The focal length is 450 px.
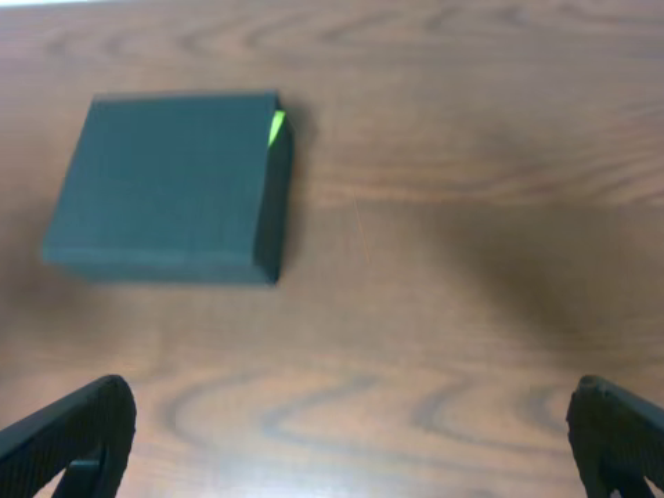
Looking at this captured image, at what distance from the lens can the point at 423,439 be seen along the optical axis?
385 millimetres

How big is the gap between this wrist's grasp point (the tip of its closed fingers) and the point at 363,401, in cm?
32.7

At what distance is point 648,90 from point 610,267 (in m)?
0.223

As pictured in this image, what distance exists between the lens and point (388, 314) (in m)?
0.431

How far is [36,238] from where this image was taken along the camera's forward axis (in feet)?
1.711

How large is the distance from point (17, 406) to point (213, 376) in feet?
0.653

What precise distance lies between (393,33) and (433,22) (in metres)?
0.053

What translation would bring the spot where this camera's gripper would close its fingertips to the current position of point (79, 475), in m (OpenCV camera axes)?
(-0.051, 0.008, -0.010)

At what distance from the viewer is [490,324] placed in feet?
1.356

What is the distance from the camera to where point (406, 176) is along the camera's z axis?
485mm

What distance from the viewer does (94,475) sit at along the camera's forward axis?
0.282ft

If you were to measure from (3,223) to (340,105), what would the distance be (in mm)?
420

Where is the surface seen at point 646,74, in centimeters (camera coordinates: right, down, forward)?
(35.7, -19.9, 49.0)

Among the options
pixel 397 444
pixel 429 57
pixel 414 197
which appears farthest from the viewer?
pixel 429 57

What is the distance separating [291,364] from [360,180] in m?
0.207

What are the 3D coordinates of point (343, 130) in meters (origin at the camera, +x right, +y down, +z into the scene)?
(0.014, -0.137, 0.519)

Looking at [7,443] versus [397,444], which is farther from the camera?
[397,444]

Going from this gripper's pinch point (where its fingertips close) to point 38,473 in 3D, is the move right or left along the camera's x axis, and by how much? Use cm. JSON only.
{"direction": "left", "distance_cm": 4.8}

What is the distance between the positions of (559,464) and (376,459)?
5.95 inches

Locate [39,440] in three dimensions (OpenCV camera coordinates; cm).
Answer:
(-4.5, 3.0, 7.1)

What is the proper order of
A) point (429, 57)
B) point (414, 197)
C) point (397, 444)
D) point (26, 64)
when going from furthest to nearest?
point (26, 64), point (429, 57), point (414, 197), point (397, 444)

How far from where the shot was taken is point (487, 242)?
44.4cm

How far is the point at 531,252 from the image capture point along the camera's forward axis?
1.421 feet

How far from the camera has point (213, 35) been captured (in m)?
0.608

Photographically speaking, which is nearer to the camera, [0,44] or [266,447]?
[266,447]

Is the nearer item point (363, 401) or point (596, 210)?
point (363, 401)

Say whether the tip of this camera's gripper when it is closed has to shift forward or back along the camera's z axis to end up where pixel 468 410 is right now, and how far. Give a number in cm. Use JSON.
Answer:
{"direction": "forward", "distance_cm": 29.4}
